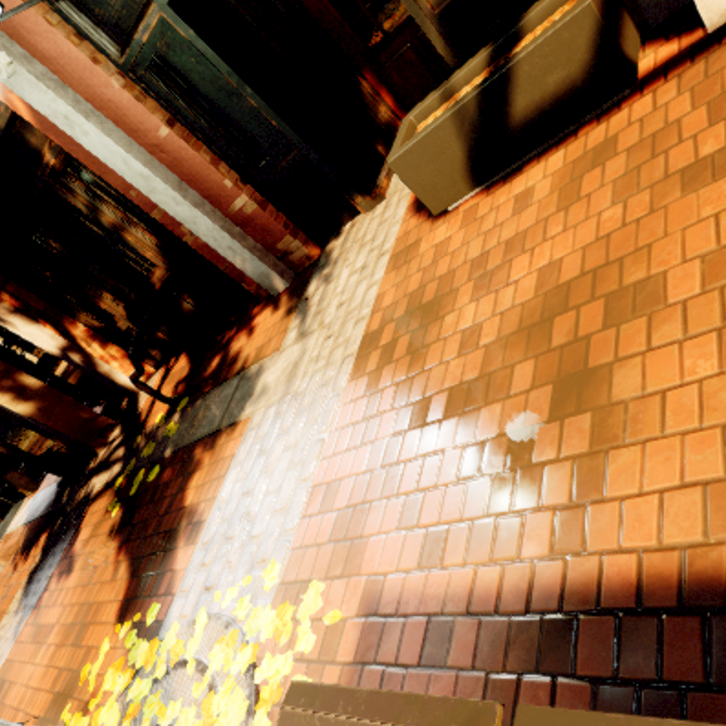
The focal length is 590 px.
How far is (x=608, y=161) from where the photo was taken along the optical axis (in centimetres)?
310

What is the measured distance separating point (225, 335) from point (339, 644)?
5047mm

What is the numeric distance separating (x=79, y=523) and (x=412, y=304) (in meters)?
5.56

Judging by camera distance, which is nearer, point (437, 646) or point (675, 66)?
point (437, 646)

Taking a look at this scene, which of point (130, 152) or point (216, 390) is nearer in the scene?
point (130, 152)

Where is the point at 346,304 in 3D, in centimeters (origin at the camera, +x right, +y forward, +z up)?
(-11, 464, 42)

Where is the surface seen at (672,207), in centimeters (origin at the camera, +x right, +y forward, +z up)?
(132, 252, 65)

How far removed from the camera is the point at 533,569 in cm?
193

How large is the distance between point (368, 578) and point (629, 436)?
131 cm

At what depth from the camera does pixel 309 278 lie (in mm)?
5731

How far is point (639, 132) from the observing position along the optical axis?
3.05 meters

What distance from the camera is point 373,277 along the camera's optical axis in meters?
4.55

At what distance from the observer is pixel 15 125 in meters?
6.09

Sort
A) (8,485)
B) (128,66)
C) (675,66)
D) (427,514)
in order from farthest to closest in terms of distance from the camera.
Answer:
(8,485)
(128,66)
(675,66)
(427,514)

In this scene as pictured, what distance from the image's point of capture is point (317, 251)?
6.03 meters

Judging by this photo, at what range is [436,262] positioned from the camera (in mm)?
3944

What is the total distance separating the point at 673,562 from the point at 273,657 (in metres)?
1.98

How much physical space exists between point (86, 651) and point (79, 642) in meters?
0.30

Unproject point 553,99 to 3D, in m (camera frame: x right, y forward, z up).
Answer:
(1.06, 3.41, 1.42)

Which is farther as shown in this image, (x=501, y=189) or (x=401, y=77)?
(x=401, y=77)

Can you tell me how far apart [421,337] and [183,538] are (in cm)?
247

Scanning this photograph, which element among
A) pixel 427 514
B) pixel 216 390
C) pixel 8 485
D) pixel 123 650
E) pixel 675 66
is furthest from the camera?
pixel 8 485

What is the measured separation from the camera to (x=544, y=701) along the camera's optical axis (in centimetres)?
159
